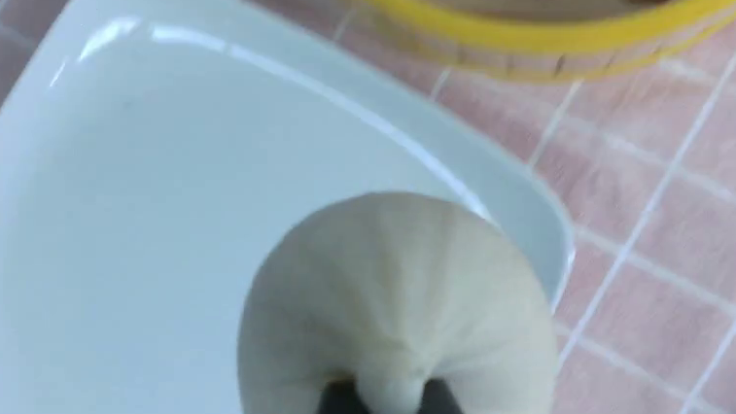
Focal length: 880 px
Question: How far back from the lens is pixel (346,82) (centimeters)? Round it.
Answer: 36cm

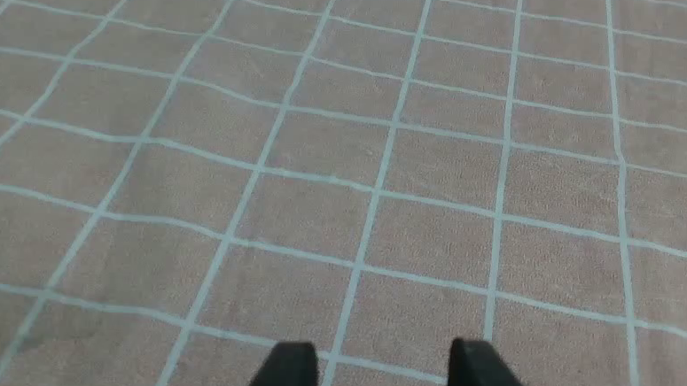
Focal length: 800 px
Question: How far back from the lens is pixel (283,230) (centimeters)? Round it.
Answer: 29cm

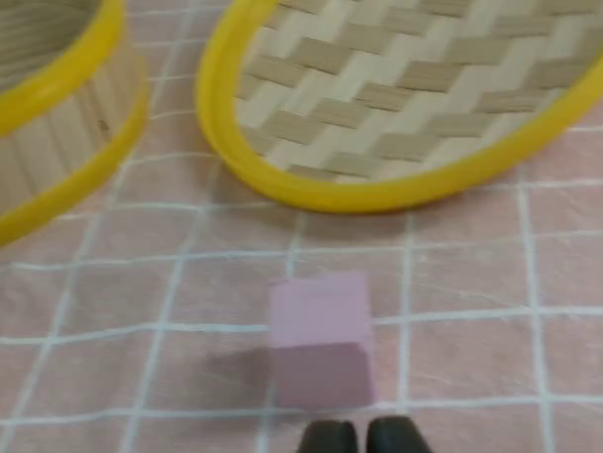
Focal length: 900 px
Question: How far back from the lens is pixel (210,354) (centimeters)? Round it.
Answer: 34cm

